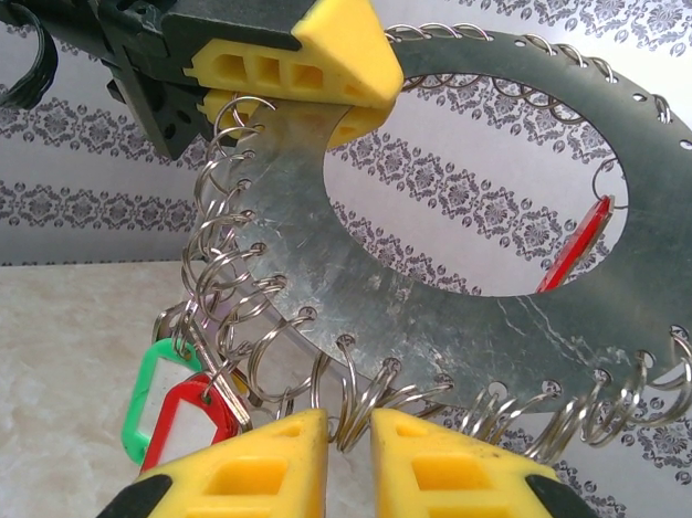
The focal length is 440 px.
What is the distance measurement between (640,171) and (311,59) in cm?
10.4

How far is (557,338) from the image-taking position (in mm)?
100

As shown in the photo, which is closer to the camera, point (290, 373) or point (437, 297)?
point (437, 297)

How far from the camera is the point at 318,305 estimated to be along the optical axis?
0.103 m

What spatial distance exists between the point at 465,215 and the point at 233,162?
528 mm

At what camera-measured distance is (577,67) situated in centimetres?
15.2

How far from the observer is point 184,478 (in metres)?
0.064

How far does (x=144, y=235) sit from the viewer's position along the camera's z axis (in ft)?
2.725

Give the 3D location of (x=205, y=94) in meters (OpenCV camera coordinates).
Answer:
(-0.047, -0.055, 0.145)

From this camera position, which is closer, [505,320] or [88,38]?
[505,320]

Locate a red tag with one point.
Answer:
[191, 432]

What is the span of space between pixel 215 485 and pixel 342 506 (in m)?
0.470

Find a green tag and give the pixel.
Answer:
(149,399)

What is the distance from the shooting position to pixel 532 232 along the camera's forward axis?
56.1cm

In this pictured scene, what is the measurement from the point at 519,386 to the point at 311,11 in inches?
4.38

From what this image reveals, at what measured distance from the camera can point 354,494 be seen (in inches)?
19.45

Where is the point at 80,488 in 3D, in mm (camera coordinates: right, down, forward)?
(-234, 203, 378)

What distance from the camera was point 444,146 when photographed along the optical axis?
24.77 inches
